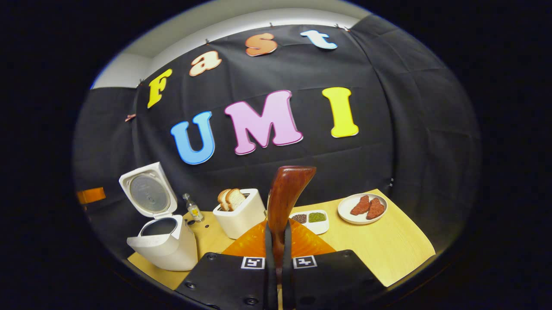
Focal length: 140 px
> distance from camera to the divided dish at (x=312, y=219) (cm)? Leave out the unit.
47.1
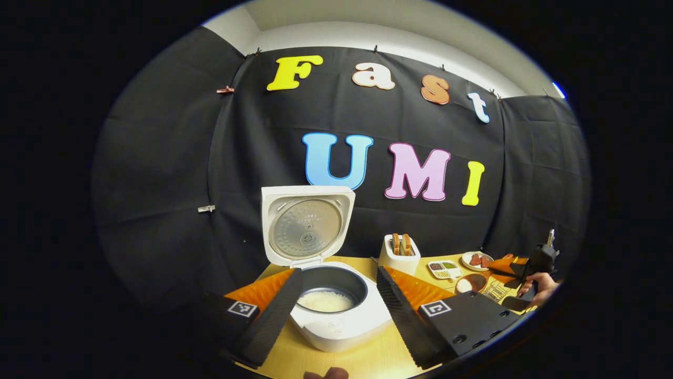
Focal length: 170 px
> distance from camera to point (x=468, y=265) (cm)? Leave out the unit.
54.4
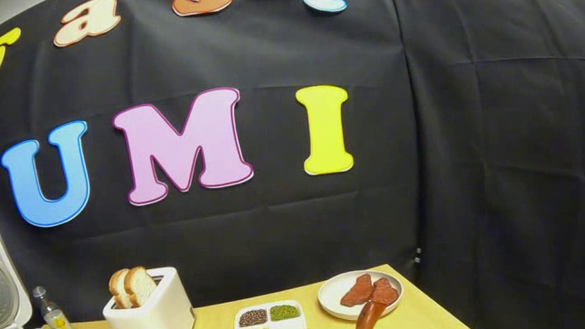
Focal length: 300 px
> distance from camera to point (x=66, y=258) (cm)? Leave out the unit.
64.1
